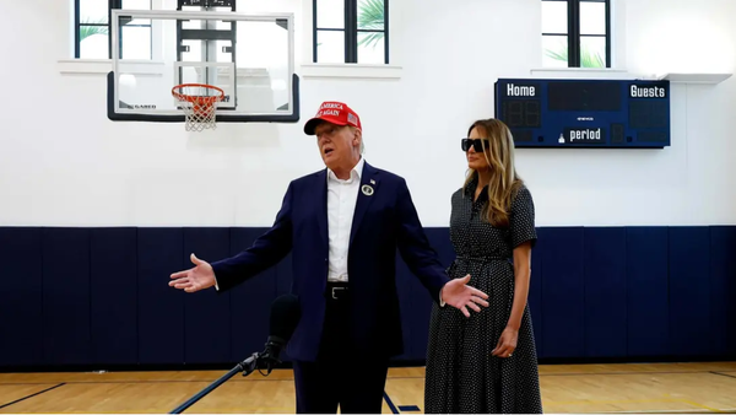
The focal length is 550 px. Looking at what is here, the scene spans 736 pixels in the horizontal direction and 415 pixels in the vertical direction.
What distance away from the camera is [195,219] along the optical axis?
5844 millimetres

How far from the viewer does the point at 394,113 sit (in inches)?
238

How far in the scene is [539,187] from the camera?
6109 millimetres

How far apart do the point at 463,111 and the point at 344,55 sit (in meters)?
1.48

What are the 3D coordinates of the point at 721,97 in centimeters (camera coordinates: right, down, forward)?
(404, -125, 626)

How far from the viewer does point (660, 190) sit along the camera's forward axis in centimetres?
619

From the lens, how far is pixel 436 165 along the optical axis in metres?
6.05

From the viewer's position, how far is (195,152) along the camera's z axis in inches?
230

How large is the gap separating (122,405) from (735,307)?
249 inches

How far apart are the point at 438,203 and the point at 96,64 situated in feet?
12.8

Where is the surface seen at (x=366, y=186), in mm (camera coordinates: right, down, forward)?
(-7, -79, 2025)

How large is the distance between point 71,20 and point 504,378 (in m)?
5.84

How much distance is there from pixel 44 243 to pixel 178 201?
141 centimetres

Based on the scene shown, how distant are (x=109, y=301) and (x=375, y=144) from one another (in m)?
3.25

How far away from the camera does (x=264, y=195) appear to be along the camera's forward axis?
232 inches

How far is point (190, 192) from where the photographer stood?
583 centimetres

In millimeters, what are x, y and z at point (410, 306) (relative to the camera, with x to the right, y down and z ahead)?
(454, 1059, 5887)

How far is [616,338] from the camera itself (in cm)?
600
